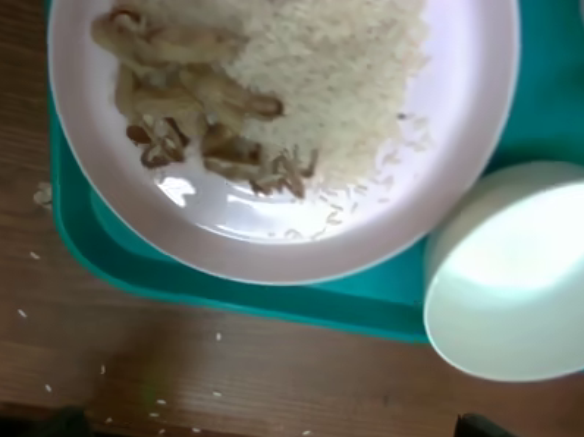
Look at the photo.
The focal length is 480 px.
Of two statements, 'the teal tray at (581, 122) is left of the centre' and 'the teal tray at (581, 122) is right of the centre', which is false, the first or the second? the first
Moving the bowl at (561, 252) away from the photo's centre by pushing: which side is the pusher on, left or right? left
